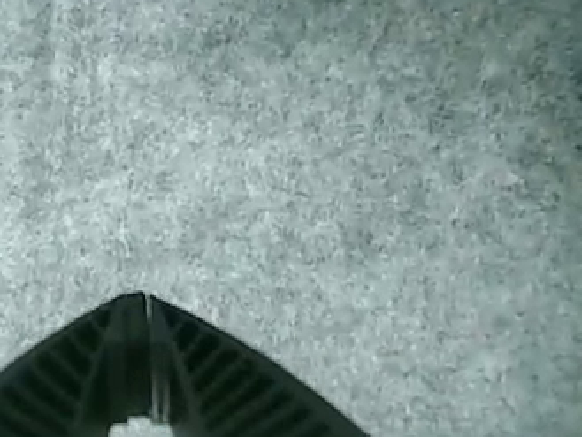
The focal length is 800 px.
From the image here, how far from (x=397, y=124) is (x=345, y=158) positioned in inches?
0.61

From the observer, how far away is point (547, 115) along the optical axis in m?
0.210

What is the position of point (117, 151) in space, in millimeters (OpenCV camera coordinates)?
(-45, -17, 202)

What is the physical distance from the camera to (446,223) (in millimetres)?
218

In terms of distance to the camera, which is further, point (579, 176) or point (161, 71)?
point (579, 176)

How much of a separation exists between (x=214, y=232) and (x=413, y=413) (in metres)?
0.078

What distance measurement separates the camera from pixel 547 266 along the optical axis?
0.740 ft

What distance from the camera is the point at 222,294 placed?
0.218m

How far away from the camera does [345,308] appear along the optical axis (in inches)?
8.78

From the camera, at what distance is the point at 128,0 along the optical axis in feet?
0.621

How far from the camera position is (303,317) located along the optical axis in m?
0.222

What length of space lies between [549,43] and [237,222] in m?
0.089

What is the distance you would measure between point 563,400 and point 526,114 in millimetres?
85

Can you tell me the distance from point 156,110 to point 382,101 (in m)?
0.057

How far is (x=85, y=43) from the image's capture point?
19.2cm

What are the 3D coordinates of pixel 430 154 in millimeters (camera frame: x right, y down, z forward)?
(36, -17, 211)

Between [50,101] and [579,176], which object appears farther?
[579,176]

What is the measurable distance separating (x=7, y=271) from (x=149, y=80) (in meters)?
0.066

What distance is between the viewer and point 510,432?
240mm

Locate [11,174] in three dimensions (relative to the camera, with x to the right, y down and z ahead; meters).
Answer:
(-0.073, -0.011, 0.202)

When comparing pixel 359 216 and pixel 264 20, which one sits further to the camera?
pixel 359 216
